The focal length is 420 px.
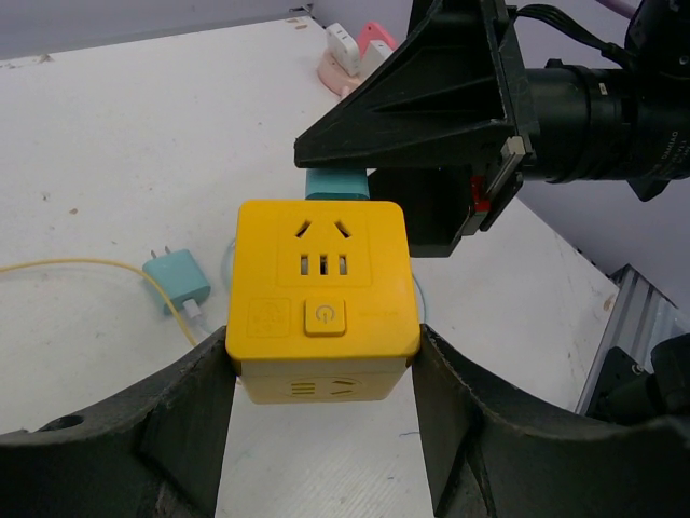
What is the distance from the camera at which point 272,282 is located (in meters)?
0.131

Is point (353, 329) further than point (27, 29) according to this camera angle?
No

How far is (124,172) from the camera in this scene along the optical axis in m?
0.419

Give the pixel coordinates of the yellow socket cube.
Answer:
(321,284)

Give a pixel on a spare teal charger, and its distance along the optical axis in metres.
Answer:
[178, 282], 0.347 metres

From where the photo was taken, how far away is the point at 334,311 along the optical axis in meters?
0.127

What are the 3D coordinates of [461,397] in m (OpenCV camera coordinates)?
(0.023, 0.029, 0.089)

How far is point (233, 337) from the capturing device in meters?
0.122

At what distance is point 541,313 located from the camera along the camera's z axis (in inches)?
21.38

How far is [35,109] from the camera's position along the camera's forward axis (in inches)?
16.51

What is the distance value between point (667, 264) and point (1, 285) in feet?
2.723

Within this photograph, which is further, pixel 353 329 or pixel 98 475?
pixel 353 329

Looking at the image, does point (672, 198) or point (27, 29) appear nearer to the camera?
point (27, 29)

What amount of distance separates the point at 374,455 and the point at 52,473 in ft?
1.116

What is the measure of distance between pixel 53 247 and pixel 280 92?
36.6cm

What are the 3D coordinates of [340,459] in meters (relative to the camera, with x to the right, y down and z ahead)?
(-0.010, 0.162, 0.345)

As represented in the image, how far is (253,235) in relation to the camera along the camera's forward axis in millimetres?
137

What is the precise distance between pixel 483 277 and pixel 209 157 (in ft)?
1.191

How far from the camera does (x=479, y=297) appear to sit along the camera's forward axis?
51.5 centimetres
